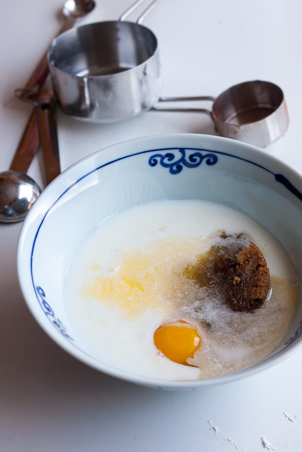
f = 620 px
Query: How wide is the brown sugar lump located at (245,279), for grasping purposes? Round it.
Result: 4 centimeters
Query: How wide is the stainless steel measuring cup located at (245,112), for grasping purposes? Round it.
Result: 5 centimeters
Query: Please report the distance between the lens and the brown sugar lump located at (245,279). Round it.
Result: 38 centimeters
